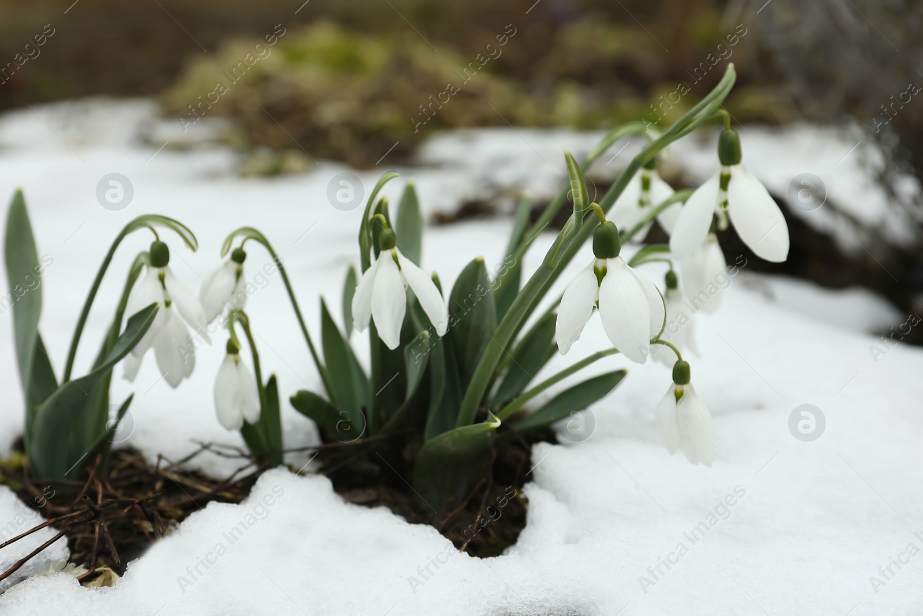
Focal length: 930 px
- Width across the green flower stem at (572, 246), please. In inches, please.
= 0.2
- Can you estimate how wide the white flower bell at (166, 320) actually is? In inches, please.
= 0.7
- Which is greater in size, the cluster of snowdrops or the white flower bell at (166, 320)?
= cluster of snowdrops
